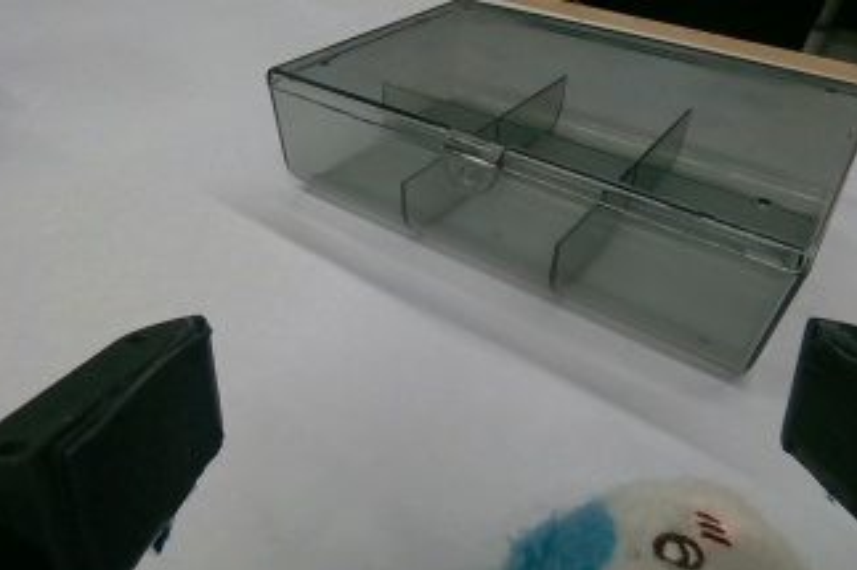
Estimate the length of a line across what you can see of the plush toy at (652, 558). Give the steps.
Physical span ~ 5.0 cm
Edges: (510, 558), (797, 558)
Span in the image = 797 - 510 = 287 px
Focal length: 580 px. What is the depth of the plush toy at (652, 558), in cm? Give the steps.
Distance = focal length * physical span / span in the image = 580 * 5.0 / 287 = 10.1 cm
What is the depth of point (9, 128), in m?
0.271
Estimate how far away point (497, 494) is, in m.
0.139
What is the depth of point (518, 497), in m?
0.139
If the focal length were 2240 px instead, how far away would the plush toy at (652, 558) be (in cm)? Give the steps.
Distance = focal length * physical span / span in the image = 2240 * 5.0 / 287 = 39.0 cm
